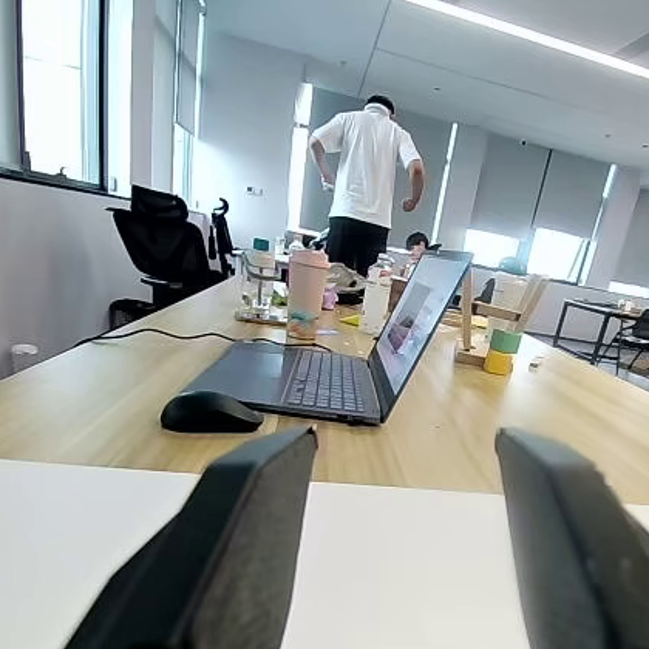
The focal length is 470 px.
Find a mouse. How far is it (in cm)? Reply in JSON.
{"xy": [197, 413], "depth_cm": 44.2}
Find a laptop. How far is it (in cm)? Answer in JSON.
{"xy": [299, 382], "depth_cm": 61.1}
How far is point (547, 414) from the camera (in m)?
0.703
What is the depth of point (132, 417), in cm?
44.3
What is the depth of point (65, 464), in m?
0.352
